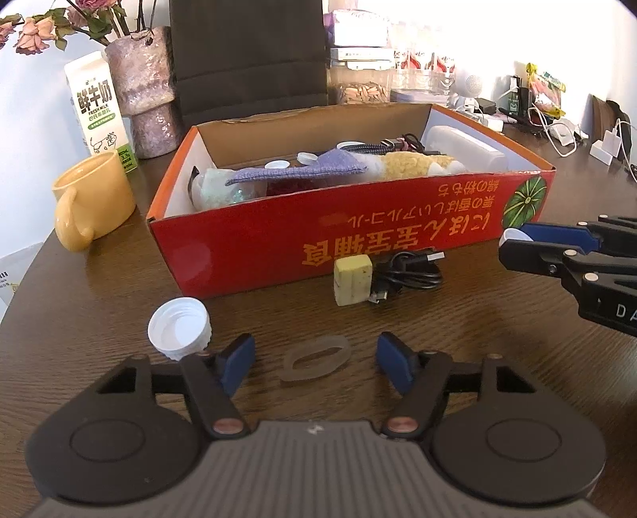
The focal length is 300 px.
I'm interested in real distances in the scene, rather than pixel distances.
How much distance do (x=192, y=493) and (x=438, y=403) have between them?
0.203 feet

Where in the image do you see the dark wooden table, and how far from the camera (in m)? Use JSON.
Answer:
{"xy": [438, 339], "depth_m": 0.168}

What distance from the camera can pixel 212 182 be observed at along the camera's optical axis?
0.691 feet

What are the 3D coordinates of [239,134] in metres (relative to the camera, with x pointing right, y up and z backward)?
(-0.095, 0.164, -0.336)

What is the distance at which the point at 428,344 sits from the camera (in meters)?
0.166

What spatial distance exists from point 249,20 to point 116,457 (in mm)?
539

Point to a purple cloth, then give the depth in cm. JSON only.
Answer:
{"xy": [299, 171], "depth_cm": 19.2}

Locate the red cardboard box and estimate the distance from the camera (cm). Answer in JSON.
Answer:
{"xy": [358, 235], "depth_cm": 19.2}

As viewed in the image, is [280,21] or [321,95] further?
[321,95]

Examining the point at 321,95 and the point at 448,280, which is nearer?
the point at 448,280

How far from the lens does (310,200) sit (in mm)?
165

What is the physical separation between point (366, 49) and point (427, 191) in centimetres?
36.9

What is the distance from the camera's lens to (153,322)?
6.57 inches

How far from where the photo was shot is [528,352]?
0.498ft

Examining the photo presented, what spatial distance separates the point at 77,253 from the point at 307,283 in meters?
0.277

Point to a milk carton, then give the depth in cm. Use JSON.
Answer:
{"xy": [99, 107], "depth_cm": 33.1}

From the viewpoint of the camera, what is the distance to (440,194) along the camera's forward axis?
0.602 ft

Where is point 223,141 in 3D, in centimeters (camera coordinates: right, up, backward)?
(-11.6, 15.6, -33.7)

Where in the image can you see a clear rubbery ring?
(316, 360)

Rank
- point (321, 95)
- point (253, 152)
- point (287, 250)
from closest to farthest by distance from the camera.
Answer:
point (287, 250)
point (253, 152)
point (321, 95)

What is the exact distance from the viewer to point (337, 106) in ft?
1.117

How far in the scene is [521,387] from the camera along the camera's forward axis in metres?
0.070

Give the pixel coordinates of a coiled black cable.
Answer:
(410, 274)
